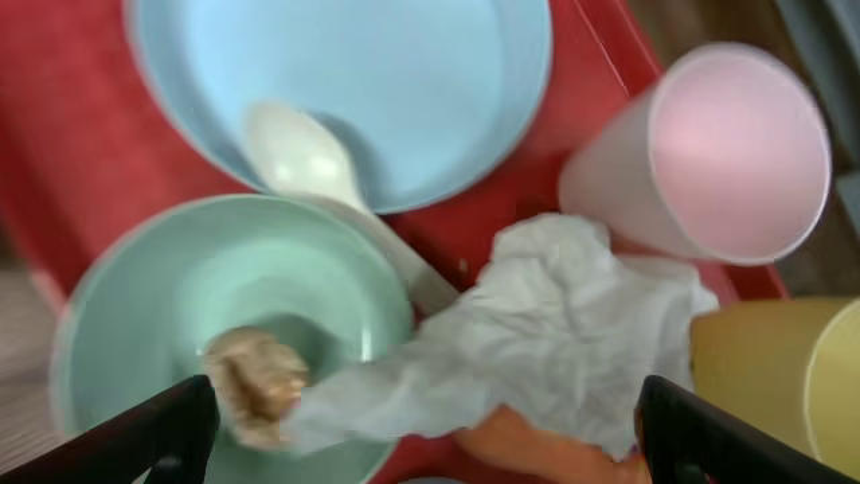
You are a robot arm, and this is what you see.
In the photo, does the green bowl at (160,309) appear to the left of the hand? yes
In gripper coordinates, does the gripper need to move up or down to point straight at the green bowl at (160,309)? down
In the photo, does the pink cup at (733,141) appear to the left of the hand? no
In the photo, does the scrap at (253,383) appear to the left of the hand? yes
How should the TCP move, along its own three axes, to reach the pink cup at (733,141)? right 11.2 cm / up 3.6 cm / forward 8.9 cm
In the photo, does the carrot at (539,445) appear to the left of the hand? no
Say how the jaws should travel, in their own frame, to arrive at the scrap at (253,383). left 7.0 cm / down 5.4 cm / forward 6.0 cm
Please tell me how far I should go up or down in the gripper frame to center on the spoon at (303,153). up 2.7 cm
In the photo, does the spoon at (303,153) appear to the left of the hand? yes
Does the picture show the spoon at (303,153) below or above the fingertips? above
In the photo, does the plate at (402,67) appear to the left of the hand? yes
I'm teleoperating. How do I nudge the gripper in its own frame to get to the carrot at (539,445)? right 4.7 cm / down 8.6 cm / forward 5.7 cm
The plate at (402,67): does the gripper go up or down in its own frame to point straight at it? up
